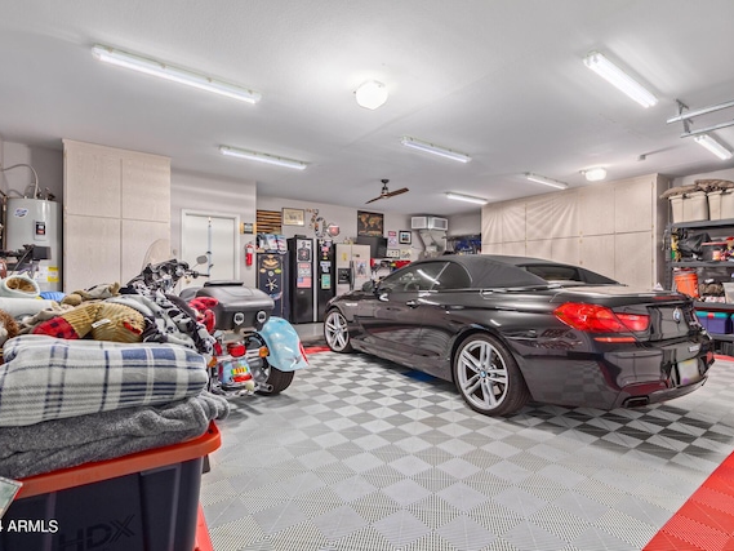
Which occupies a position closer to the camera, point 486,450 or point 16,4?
point 486,450

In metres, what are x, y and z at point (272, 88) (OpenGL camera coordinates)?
(-0.89, 1.77, -3.69)

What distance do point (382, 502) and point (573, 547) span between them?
72 cm

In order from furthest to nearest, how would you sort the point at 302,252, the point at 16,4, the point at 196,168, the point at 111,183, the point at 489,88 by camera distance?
the point at 302,252 → the point at 196,168 → the point at 111,183 → the point at 489,88 → the point at 16,4

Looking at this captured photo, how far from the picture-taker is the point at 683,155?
17.6 feet

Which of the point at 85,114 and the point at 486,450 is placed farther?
the point at 85,114

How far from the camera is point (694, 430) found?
91.7 inches

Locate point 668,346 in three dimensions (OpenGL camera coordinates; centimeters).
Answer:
(174, -41, -216)

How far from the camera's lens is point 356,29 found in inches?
109

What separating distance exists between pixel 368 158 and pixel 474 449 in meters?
4.66

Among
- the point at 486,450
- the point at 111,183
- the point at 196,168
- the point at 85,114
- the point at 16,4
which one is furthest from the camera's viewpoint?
the point at 196,168

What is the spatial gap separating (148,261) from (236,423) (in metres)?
1.29

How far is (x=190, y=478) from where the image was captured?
86 cm

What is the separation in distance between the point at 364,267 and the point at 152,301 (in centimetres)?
798

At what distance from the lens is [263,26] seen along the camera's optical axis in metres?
2.77

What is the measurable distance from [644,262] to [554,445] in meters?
5.79

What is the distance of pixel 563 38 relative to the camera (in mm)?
2833

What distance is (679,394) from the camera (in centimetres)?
218

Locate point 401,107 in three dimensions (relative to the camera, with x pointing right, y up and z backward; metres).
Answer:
(0.37, 1.76, -4.04)

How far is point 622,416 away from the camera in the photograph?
2585mm

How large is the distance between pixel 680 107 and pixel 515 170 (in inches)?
106

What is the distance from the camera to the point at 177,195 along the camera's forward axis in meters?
6.78

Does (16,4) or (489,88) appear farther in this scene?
(489,88)
